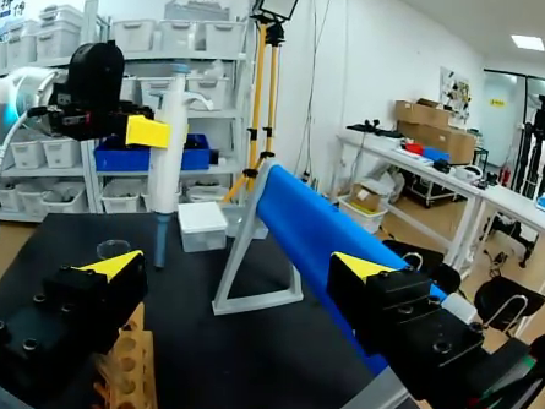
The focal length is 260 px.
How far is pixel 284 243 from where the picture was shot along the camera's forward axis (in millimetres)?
272

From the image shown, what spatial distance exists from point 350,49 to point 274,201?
2.85 meters

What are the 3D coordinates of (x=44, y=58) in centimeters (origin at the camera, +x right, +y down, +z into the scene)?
(-159.1, -97.4, 105.4)

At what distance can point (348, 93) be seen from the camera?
262.6 centimetres

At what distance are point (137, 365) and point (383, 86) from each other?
3.40 m

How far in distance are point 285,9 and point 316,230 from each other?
1.72 meters

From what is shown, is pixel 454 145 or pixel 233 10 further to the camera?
pixel 454 145

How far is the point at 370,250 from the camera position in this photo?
173 mm

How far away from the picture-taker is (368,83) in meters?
2.67

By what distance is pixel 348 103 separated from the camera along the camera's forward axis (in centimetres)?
267.8

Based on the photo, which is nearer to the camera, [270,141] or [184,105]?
[184,105]

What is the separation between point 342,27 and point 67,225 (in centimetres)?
295.9

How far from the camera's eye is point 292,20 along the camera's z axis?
2062mm

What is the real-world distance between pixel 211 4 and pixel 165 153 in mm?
2315

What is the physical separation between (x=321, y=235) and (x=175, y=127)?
160 millimetres

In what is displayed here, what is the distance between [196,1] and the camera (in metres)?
1.68

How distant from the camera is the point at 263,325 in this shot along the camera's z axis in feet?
1.34

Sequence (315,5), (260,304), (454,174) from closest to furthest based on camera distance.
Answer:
(260,304), (454,174), (315,5)

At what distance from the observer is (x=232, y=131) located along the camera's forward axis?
2250mm

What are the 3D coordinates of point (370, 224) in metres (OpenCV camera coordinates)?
(0.847, 0.193, 2.126)

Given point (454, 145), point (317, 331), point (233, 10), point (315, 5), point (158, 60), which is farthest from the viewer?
point (454, 145)

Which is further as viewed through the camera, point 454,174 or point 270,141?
point 270,141

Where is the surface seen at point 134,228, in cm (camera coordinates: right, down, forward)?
(-36.4, 7.4, 61.8)
